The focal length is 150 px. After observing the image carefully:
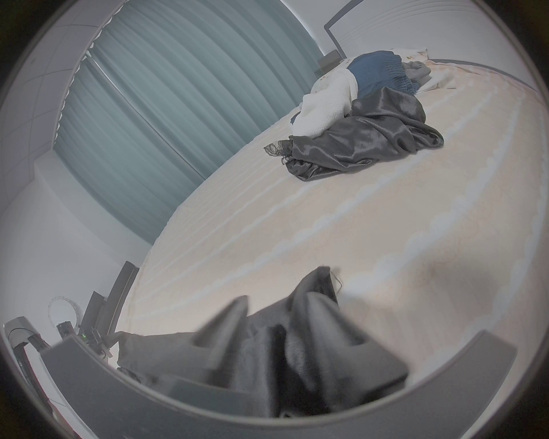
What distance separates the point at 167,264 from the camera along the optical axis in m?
0.417

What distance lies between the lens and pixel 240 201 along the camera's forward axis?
340 mm

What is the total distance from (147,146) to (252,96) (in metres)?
1.202

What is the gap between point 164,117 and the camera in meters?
1.056

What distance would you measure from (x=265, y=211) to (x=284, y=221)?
0.054 m

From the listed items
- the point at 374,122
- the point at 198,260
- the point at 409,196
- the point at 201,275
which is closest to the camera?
the point at 409,196

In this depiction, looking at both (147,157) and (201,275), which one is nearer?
(201,275)

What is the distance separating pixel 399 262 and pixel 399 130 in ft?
0.469

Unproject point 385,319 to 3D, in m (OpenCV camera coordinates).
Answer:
(0.072, 0.065, 0.071)

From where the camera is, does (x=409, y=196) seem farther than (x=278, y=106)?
No

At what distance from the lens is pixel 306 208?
18.9cm

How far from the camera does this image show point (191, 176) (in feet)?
4.852

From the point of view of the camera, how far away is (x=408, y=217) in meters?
0.100

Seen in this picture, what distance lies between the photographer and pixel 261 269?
168mm

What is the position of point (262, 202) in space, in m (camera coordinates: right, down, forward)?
(-0.021, -0.032, 0.271)

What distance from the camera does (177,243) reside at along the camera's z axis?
1.586 feet

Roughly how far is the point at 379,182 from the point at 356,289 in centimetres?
11.6

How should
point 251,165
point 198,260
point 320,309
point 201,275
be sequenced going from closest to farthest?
point 320,309 < point 201,275 < point 198,260 < point 251,165

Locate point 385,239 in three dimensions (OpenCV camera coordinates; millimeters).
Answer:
(92, 16, 104)

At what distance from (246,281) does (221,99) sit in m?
1.525

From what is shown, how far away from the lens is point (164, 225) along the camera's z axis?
71.81 inches

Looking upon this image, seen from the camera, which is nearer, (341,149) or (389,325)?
(389,325)

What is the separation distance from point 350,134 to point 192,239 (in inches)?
17.48
